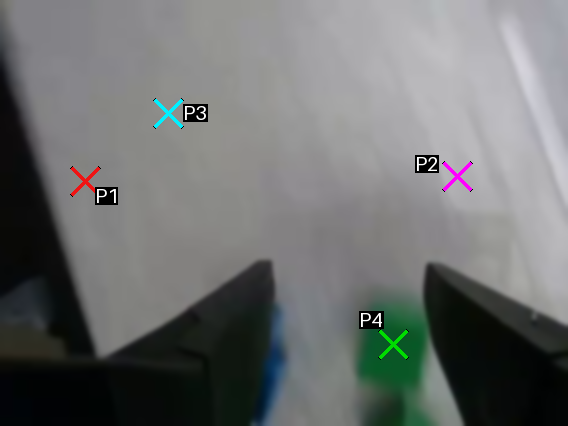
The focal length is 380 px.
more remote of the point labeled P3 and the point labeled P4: the point labeled P3
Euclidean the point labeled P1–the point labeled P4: 8.1 inches
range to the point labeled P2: 7.1 inches
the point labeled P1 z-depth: 9.7 inches
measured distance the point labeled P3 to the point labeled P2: 6.5 inches
